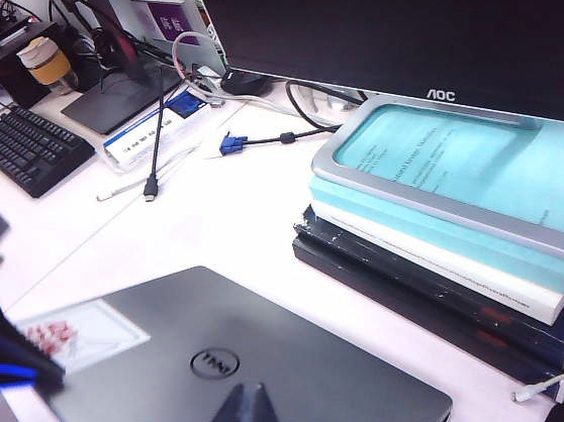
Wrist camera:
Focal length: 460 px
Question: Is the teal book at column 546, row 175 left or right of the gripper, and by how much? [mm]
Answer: Right: 212 mm

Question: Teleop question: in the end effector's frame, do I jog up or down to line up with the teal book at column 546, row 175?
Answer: Down

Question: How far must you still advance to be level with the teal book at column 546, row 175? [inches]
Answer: 11.4 in

